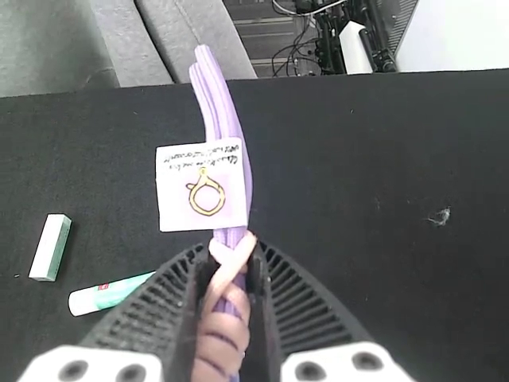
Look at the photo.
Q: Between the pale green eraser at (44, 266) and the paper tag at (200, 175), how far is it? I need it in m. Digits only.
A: 0.272
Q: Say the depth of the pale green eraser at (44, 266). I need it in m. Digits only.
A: 0.330
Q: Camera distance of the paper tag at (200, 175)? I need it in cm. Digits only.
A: 13.1
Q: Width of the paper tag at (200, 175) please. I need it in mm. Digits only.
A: 33
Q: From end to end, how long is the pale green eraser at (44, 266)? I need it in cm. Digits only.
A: 6.3
